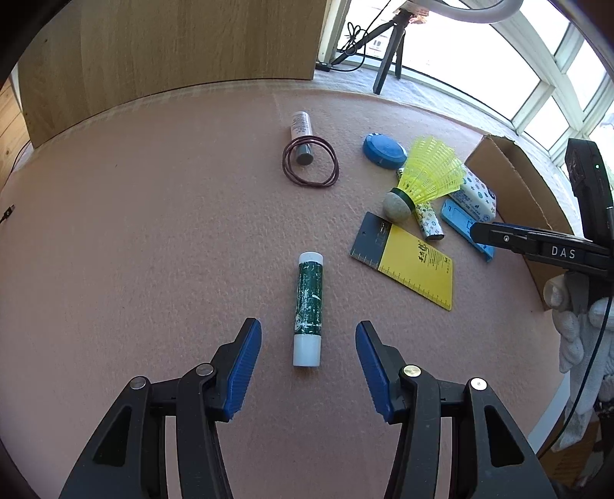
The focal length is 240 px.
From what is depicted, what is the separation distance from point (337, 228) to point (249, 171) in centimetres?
9.0

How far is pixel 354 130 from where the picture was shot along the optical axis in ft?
0.810

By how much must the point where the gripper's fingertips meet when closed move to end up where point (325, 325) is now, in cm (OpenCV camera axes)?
(1.1, 0.6, 1.7)

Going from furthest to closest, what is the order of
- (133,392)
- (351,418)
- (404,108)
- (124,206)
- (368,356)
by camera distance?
(404,108), (124,206), (351,418), (368,356), (133,392)

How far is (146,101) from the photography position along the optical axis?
0.742 ft

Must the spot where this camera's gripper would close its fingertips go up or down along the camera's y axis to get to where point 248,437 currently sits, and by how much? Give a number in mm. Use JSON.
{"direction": "down", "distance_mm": 69}

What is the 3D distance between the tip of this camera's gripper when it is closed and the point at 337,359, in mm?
34

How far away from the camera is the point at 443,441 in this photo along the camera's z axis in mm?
120

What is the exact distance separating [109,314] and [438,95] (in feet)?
2.423

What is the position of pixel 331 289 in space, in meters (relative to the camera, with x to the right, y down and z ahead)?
(0.015, 0.019, 0.158)

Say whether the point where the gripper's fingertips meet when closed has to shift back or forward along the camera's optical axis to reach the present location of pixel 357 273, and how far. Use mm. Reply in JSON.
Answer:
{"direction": "forward", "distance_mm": 36}

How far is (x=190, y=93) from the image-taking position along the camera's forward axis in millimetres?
241

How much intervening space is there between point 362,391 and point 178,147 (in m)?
0.263

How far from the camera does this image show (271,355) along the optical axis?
133 millimetres

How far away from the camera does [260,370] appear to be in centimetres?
12.9

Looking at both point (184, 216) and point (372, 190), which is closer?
point (184, 216)

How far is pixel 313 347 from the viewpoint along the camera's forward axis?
127 millimetres

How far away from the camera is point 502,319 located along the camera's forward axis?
17.6 cm

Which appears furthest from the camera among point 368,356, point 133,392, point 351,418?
point 351,418

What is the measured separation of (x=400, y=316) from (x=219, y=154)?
8.15 inches

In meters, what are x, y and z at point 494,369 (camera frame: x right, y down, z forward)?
(0.174, 0.100, 0.152)

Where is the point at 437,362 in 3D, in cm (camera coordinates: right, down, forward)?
(9.8, 7.6, 14.8)

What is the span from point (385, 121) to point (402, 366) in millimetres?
312

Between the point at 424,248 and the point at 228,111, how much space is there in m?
0.260

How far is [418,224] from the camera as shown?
19.9 cm

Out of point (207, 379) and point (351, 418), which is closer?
point (207, 379)

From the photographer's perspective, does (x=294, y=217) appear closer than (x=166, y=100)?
Yes
